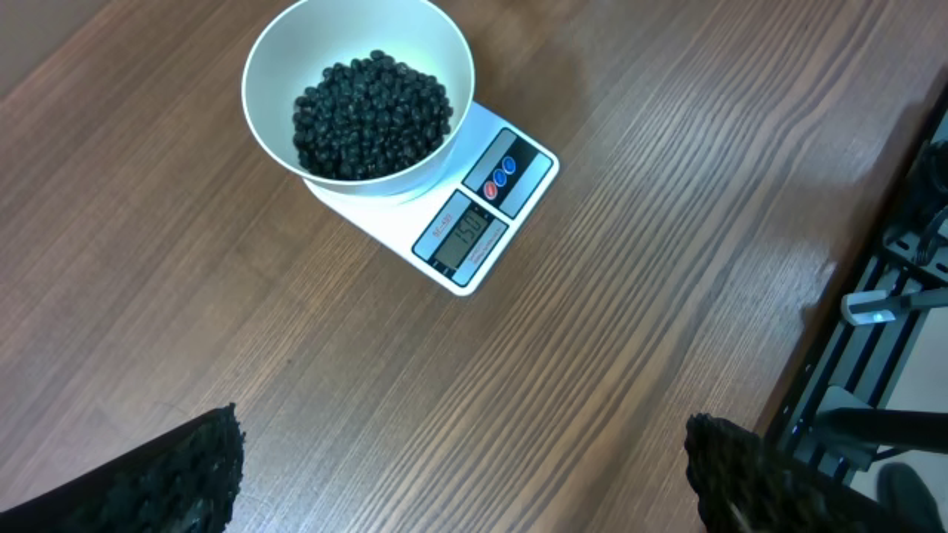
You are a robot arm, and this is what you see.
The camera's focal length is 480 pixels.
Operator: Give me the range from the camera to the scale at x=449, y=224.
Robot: Approximately 40.4 cm
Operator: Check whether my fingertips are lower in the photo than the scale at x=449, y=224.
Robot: Yes
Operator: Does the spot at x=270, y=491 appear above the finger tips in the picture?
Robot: No
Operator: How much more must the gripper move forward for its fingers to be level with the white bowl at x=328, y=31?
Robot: Approximately 36.1 cm
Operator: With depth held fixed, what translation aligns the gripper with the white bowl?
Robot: 12.1 cm to the left; 7.3 cm up
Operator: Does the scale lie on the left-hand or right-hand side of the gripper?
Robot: Left
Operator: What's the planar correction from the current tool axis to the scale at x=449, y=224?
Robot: 2.3 cm to the left; 7.3 cm down
